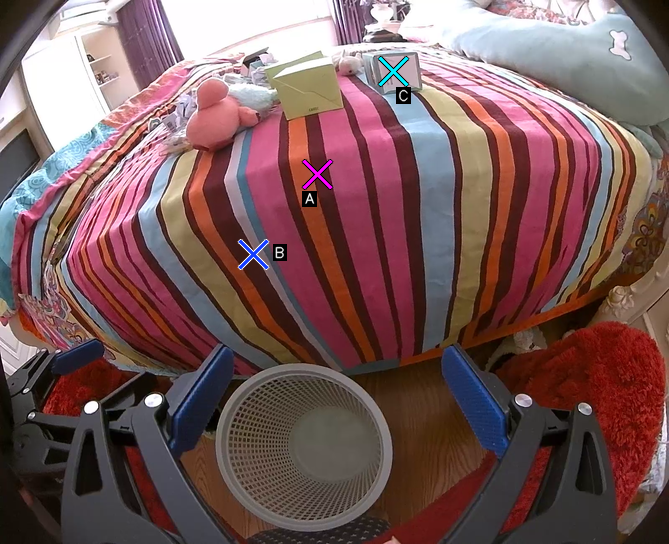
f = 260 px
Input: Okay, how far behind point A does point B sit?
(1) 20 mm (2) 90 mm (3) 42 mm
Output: 3
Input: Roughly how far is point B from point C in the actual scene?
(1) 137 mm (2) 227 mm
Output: 2
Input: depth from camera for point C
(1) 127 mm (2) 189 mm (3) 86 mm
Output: 2
